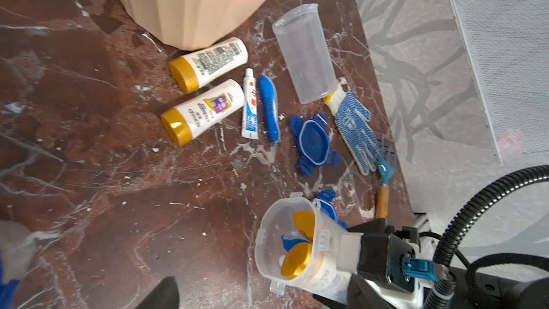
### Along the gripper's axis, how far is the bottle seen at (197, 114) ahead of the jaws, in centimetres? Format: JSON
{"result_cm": 22}

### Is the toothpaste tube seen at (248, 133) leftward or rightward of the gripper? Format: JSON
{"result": "left"}

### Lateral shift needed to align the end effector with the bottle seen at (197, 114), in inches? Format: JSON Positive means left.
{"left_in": 3}

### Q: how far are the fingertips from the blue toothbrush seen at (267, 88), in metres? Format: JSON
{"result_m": 0.33}

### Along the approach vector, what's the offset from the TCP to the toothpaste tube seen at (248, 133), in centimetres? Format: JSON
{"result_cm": 27}

